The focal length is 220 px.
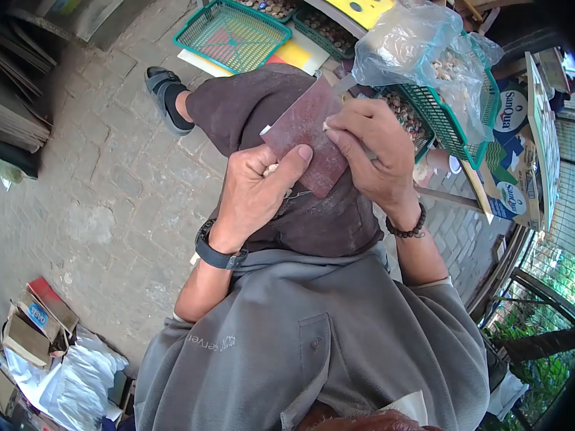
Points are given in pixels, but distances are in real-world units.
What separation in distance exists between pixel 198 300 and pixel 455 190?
1.516 m

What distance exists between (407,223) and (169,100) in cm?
61.1

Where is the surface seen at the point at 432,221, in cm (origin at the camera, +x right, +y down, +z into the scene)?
(87.1, 3.2, 112.3)

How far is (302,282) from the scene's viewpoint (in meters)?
0.308

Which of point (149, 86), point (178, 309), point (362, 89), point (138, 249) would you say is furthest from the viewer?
point (138, 249)

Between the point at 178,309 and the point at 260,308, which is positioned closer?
the point at 260,308

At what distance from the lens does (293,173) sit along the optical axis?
0.202 m

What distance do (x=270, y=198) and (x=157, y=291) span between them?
999 mm

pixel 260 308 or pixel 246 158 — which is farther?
pixel 260 308

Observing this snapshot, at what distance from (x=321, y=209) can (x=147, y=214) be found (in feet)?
2.692

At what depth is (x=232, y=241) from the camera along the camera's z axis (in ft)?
0.769

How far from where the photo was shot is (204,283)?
0.859 ft

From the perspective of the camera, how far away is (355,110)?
0.617ft

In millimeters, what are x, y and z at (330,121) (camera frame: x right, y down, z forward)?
(42, -89, 196)

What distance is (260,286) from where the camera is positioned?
0.282 metres

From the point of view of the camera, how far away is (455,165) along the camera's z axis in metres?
0.661

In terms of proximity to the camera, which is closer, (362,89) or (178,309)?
(178,309)

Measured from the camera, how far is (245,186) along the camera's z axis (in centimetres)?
20.9

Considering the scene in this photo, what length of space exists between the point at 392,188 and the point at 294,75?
0.161m

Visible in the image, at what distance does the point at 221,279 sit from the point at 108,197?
86.9 cm

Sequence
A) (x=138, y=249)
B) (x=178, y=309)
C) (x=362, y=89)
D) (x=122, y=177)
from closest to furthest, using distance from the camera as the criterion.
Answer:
(x=178, y=309)
(x=362, y=89)
(x=122, y=177)
(x=138, y=249)

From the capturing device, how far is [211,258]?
24.5cm

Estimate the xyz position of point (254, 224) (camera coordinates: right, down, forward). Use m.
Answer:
(-0.034, 0.009, 0.224)
